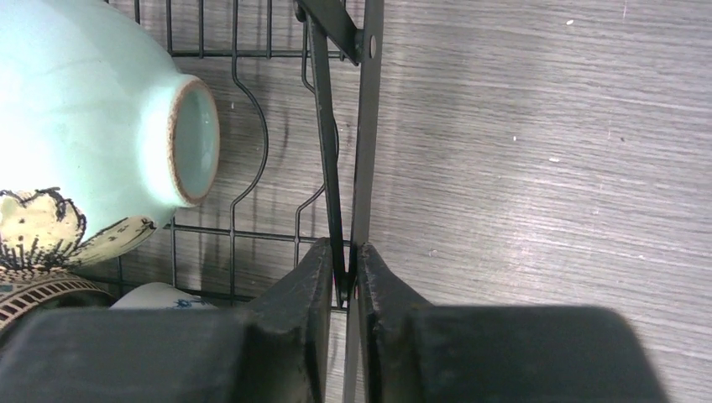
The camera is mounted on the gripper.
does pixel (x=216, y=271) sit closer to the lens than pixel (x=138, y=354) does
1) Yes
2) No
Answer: 2
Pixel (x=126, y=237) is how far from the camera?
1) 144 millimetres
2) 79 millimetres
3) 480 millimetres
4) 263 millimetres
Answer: 1
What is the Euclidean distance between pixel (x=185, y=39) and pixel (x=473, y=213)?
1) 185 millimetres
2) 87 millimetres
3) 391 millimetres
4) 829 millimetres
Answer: 1
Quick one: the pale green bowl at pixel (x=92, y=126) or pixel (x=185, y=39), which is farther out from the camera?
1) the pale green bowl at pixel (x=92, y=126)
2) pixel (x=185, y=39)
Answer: 2
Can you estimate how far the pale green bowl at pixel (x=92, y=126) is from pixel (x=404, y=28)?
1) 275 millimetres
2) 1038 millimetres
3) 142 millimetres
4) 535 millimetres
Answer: 3
